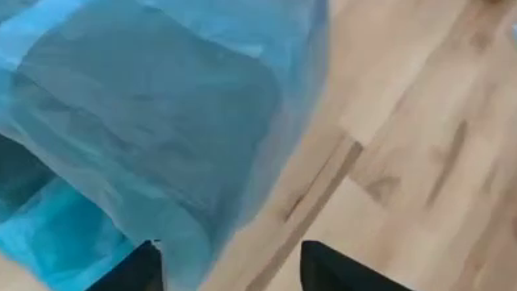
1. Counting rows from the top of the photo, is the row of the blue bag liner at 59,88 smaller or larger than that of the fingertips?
smaller
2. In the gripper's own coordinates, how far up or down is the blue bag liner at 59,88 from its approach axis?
up by 42 mm
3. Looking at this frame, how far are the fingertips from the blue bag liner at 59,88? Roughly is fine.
62 mm
